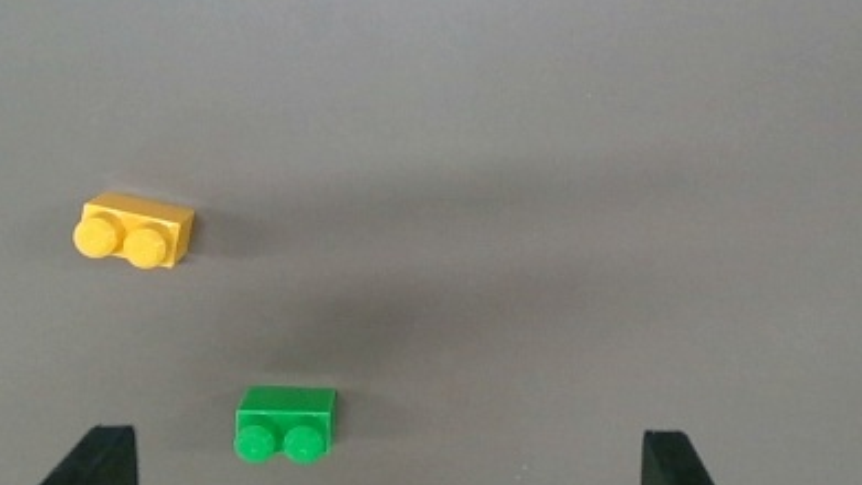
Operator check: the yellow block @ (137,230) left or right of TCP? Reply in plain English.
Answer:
Relative to my fingers, the yellow block @ (137,230) is on my left.
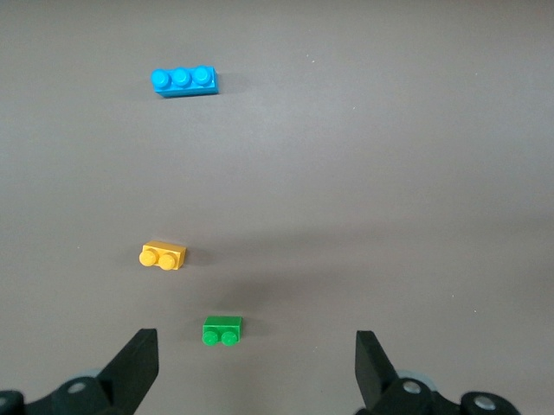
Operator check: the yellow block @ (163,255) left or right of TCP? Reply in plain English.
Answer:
Relative to my fingers, the yellow block @ (163,255) is on my left.
